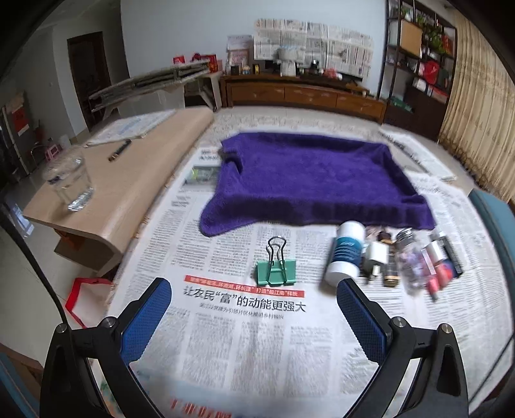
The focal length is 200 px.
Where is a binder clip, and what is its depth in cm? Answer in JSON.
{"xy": [276, 267], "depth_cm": 20.4}
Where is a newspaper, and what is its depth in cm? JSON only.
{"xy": [257, 347], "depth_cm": 16.4}
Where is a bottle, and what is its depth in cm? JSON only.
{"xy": [345, 254], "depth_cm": 19.1}
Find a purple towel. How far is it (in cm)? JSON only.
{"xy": [308, 180], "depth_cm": 31.9}
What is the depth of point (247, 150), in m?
0.365
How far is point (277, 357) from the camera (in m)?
0.156
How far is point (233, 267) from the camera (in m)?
0.223
